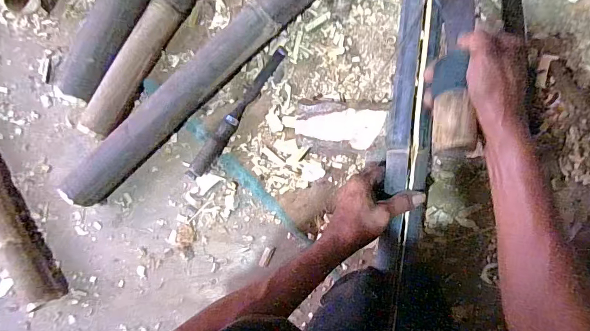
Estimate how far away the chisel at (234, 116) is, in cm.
61.6
